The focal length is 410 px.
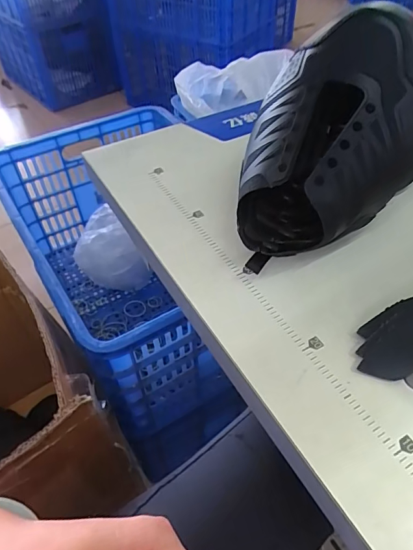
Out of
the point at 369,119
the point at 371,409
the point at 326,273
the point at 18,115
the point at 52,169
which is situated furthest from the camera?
the point at 18,115

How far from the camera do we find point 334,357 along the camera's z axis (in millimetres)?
329

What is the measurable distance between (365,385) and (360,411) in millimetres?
22

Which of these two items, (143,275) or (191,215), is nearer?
(191,215)

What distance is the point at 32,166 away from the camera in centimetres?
94.5

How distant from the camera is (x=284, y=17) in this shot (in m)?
2.43

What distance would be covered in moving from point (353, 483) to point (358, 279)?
0.606ft

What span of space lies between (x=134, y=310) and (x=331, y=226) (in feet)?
2.24

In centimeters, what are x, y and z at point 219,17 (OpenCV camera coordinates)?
(5.7, -107.4, 176.3)

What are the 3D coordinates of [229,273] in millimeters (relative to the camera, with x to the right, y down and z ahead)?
(22, -1, 399)

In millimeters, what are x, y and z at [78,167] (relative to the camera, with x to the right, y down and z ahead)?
(-301, -254, 1001)

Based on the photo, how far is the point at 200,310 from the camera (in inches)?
14.75

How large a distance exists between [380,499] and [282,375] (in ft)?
0.34

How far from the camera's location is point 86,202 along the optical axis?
1.08m

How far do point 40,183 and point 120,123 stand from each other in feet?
0.76

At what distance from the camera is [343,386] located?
1.018 ft

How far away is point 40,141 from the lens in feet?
3.00

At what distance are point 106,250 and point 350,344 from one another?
67.8 centimetres

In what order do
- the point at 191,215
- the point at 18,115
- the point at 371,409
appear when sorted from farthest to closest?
the point at 18,115 → the point at 191,215 → the point at 371,409

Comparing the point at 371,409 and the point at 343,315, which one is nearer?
the point at 371,409

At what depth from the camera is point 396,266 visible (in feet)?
1.27

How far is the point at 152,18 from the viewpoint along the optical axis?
1844 millimetres

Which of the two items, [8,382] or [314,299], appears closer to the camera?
[314,299]
